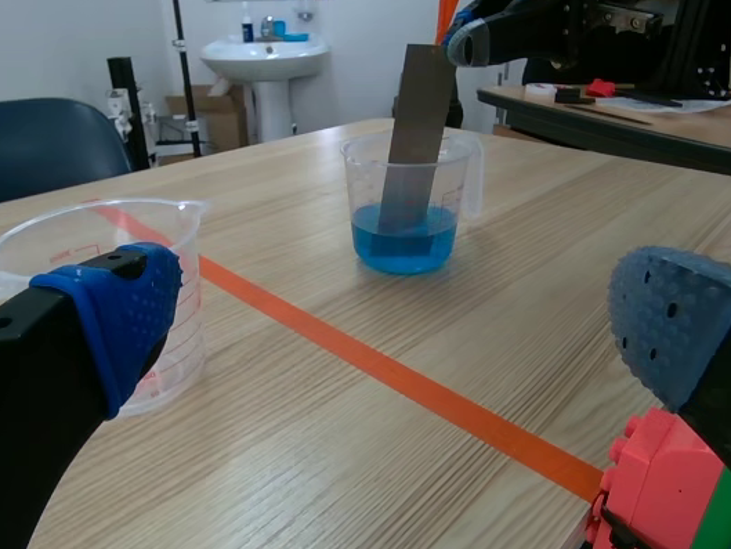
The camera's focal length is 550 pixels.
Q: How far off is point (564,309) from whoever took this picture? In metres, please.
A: 0.360 m
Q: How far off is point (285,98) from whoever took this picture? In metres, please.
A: 2.567 m
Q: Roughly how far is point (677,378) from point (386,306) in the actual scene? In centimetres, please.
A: 27.3 cm
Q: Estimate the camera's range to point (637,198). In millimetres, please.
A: 560 mm
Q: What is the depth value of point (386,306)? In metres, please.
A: 0.362 m
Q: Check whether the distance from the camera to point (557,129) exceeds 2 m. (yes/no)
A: No
